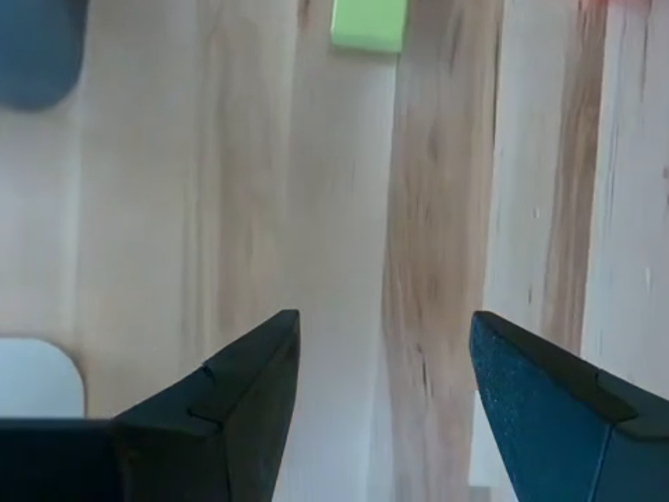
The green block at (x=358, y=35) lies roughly 5.0 inches from the fingertips.
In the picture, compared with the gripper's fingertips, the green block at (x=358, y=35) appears higher.
